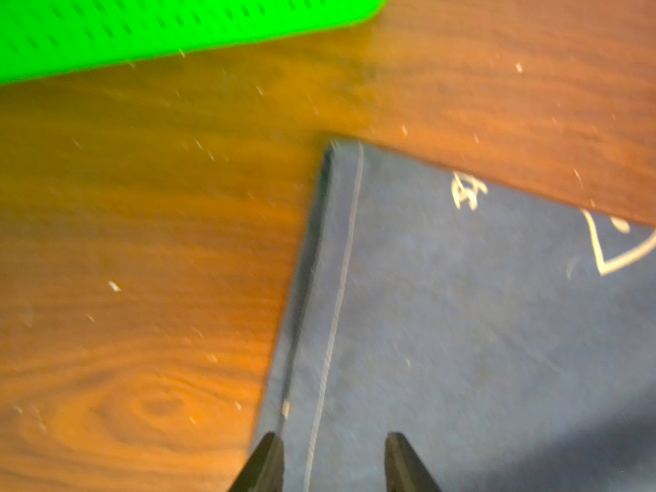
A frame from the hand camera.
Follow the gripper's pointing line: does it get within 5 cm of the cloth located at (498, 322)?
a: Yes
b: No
b
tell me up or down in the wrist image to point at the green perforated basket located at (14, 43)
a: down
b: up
b
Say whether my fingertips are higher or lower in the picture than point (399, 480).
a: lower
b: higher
b
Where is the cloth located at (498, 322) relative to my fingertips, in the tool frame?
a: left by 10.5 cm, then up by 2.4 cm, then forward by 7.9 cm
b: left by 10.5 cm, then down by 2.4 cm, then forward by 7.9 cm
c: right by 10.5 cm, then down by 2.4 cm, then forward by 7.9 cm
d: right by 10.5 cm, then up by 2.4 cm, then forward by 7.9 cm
c
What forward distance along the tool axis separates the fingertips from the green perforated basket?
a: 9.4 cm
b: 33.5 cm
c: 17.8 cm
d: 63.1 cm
a
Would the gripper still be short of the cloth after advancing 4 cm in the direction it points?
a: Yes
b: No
a
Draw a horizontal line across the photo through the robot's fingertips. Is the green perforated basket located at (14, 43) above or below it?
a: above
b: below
a
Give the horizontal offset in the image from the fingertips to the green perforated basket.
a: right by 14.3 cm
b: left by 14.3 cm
b
